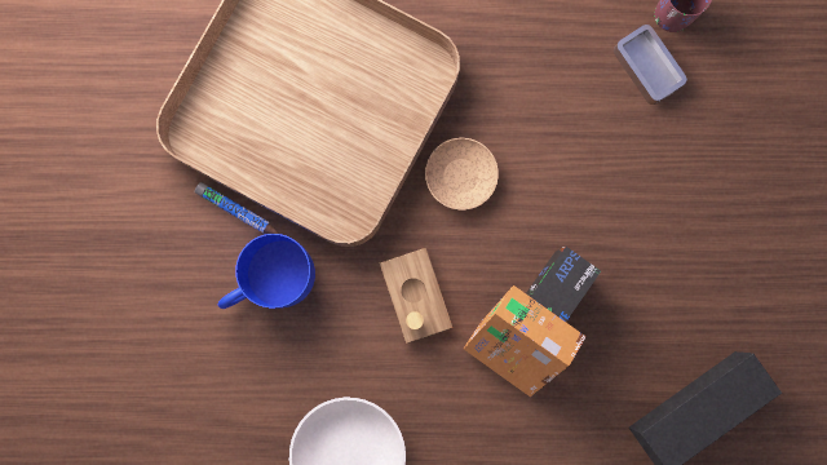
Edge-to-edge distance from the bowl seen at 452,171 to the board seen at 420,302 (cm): 5.4 cm
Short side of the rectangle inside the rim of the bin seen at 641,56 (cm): 3.6 cm
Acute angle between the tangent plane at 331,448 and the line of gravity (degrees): 90 degrees
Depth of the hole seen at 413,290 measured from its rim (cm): 1.0 cm
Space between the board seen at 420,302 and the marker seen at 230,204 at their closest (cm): 12.0 cm
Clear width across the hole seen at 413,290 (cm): 2.9 cm
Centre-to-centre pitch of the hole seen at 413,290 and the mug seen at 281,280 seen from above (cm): 15.7 cm
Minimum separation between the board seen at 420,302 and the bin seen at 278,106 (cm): 3.1 cm
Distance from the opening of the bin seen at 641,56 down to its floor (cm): 1.7 cm
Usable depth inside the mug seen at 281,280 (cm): 6.9 cm
